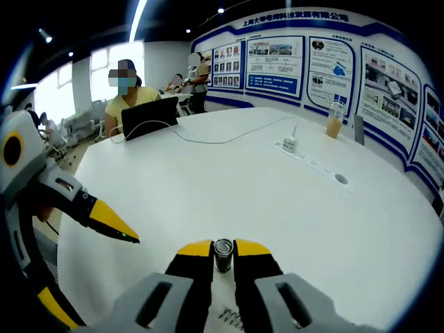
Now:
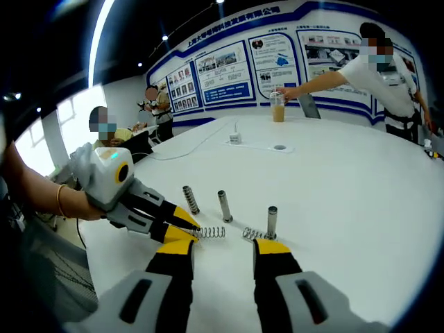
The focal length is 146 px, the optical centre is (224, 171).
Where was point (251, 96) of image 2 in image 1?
[297, 95]
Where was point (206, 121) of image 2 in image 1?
[244, 105]
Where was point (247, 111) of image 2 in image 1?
[289, 108]
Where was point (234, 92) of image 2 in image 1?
[280, 85]
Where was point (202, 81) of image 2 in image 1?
[249, 63]
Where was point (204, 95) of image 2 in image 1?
[248, 78]
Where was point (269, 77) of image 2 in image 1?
[321, 82]
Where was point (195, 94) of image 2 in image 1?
[238, 74]
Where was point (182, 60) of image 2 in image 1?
[234, 37]
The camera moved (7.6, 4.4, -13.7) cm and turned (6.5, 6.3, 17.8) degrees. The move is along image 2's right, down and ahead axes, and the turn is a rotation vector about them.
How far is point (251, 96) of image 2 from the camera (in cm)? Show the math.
Match in image 1: (297, 95)
Lens distortion: too large to triangulate
Estimated depth: about 213.4 cm
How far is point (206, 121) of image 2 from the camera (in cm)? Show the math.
Match in image 1: (244, 105)
Lens distortion: too large to triangulate
Estimated depth: about 306.4 cm
